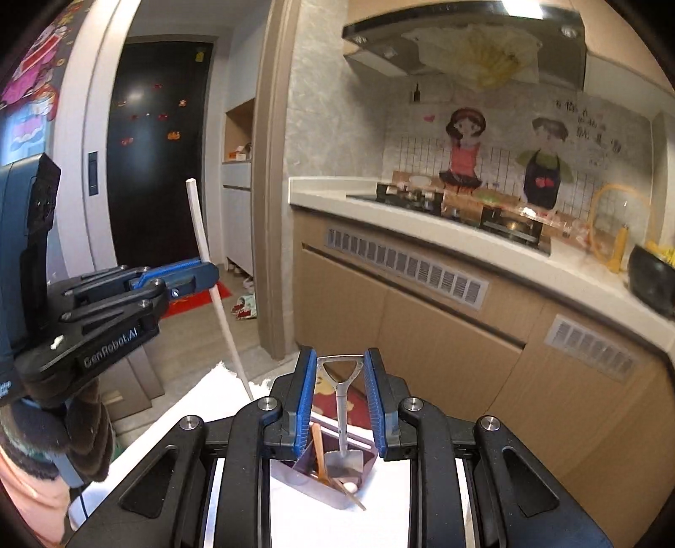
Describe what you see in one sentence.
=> A gripper with blue-padded jaws is at a metal-handled utensil over a small bin in a kitchen, with another gripper holding a pale stick on the left and wooden cabinets and a stove on the right.
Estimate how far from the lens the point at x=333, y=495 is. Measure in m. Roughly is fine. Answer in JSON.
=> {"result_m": 0.26}
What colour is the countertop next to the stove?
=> White
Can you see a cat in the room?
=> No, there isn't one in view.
